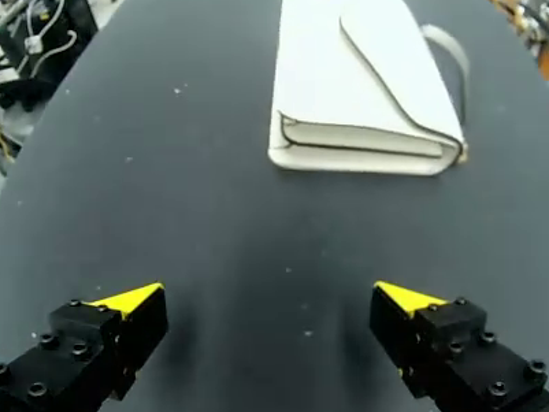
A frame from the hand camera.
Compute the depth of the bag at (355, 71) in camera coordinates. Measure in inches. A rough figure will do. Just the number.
7
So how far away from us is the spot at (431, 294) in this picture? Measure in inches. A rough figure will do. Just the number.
7
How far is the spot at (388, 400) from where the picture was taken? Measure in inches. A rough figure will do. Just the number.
6
